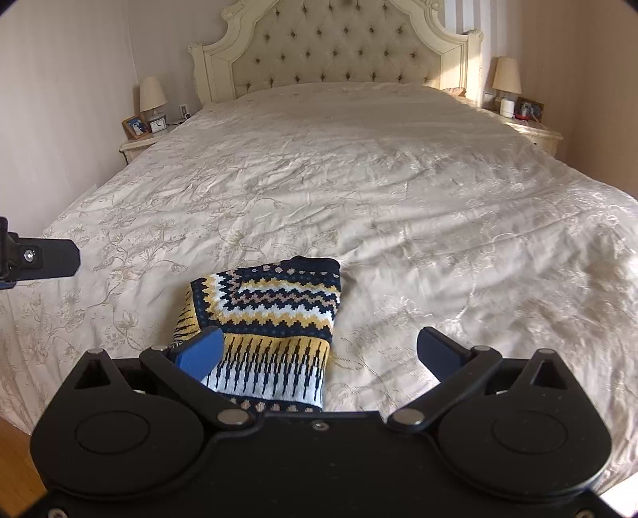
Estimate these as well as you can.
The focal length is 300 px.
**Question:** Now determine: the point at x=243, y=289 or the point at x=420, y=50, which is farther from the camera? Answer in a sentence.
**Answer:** From the camera's viewpoint, the farther of the point at x=243, y=289 and the point at x=420, y=50 is the point at x=420, y=50.

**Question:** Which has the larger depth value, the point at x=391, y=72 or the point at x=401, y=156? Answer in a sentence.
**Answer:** Out of the point at x=391, y=72 and the point at x=401, y=156, the one further from the camera is the point at x=391, y=72.

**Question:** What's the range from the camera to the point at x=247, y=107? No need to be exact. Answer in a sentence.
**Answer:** The point at x=247, y=107 sits 56 in from the camera.

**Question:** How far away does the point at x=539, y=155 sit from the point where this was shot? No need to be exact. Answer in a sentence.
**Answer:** The point at x=539, y=155 appears at a camera distance of 32 in.

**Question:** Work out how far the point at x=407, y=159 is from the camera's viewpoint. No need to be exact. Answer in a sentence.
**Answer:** Seen from the camera, the point at x=407, y=159 lies at a depth of 32 in.

